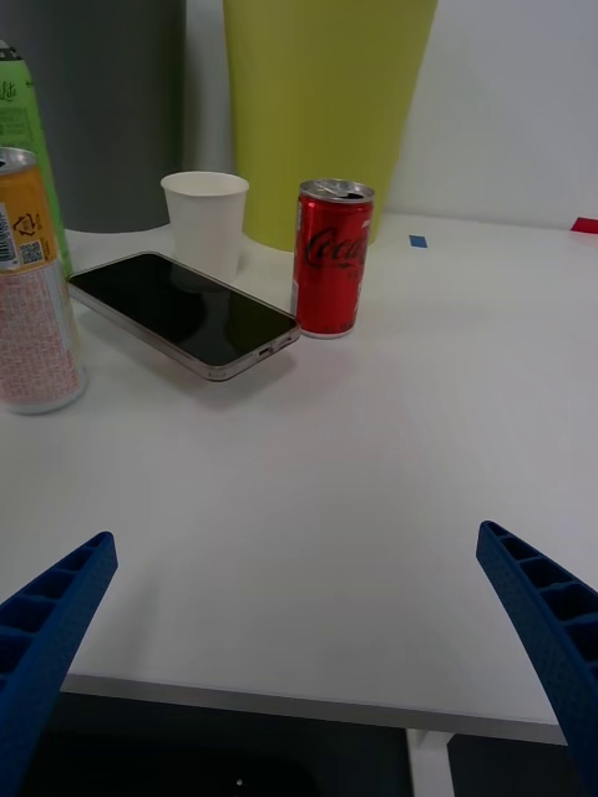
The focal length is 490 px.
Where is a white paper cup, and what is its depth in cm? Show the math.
Pixel: (206, 221)
Opposite edges: (171, 222), (242, 229)
Size in the image = sqrt((242 - 171)^2 + (229 - 222)^2) = 71 px
True size: about 5.9 cm
Depth = focal length * true size / size in the image = 490 * 5.9 / 71 = 40.7 cm
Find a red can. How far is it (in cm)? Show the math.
Pixel: (333, 259)
Opposite edges: (323, 336), (337, 180)
Size in the image = sqrt((337 - 323)^2 + (336 - 180)^2) = 157 px
True size: about 11.1 cm
Depth = focal length * true size / size in the image = 490 * 11.1 / 157 = 34.6 cm
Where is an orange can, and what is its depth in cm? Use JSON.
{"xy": [31, 287], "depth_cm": 23.9}
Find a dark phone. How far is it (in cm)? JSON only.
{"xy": [186, 311], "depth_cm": 31.5}
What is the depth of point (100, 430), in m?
0.276
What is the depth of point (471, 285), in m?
0.480
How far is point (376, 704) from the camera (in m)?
0.175
